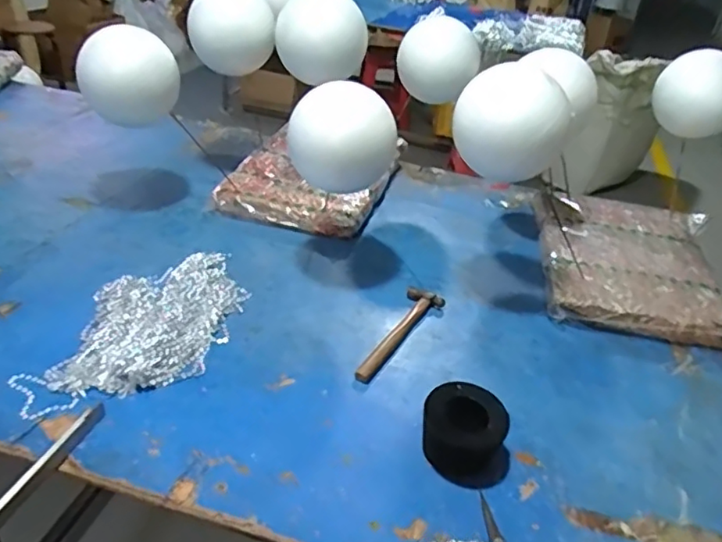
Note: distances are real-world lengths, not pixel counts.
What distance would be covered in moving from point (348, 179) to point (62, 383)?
0.576 meters

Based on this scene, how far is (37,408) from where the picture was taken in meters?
0.861

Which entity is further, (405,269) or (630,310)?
(405,269)

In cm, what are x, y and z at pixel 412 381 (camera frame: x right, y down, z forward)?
(8.6, 18.3, 96.6)

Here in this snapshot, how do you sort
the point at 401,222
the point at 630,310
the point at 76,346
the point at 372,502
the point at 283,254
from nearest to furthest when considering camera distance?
the point at 372,502, the point at 76,346, the point at 630,310, the point at 283,254, the point at 401,222

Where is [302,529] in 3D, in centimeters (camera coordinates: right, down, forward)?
(-7.2, 31.6, 71.5)

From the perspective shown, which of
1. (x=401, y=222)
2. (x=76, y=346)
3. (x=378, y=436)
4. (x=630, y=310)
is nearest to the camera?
(x=378, y=436)

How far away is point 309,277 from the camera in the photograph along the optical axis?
1.222 metres

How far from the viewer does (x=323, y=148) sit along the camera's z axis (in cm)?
101.0

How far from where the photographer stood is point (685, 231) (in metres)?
1.474

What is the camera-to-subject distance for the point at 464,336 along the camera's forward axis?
109.2 cm

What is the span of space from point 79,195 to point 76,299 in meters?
0.402

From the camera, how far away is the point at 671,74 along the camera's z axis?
1437 mm

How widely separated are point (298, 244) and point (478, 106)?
522 millimetres

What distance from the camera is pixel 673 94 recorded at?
1.450 m

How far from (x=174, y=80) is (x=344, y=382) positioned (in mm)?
726

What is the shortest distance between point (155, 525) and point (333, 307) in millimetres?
771

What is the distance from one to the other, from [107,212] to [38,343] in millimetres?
477

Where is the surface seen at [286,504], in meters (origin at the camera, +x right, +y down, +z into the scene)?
(-0.095, 0.297, 0.744)

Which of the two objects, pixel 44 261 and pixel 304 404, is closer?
pixel 304 404

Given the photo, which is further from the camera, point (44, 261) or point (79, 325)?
point (44, 261)

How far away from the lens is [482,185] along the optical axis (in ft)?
5.595

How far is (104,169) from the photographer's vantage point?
60.65 inches
